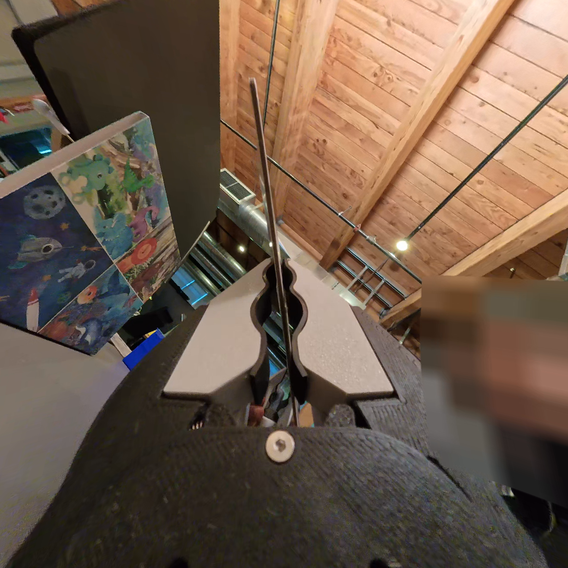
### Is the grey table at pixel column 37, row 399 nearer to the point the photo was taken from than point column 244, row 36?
yes

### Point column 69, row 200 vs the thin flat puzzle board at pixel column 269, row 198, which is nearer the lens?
It's the thin flat puzzle board at pixel column 269, row 198.

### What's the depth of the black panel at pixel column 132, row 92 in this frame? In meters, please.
Around 0.254 m.

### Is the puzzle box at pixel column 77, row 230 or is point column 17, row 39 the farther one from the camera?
The puzzle box at pixel column 77, row 230 is further away.

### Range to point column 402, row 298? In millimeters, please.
Close to 3415 mm.

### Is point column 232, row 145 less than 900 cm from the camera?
yes

